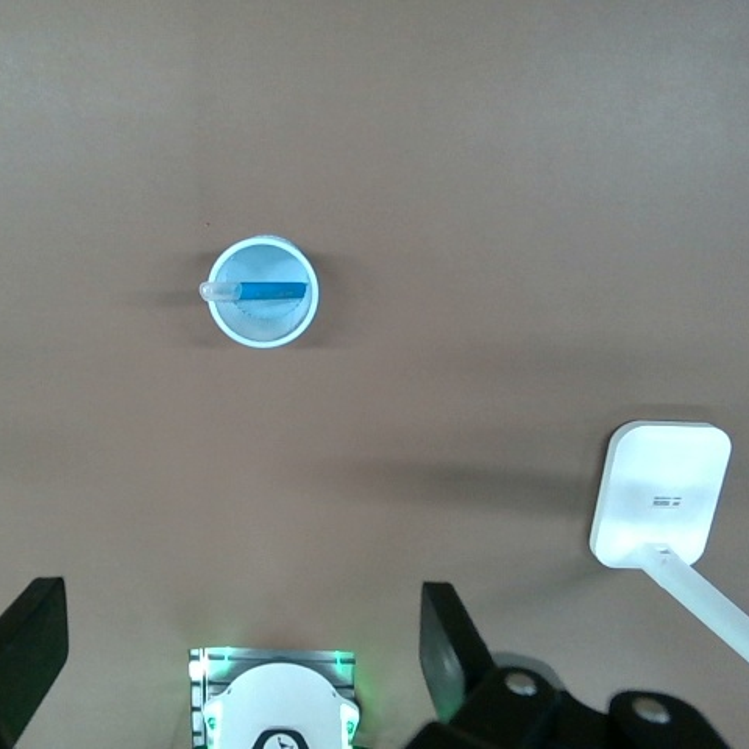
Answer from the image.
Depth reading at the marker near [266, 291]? 53.8cm
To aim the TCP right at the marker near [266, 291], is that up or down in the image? Up
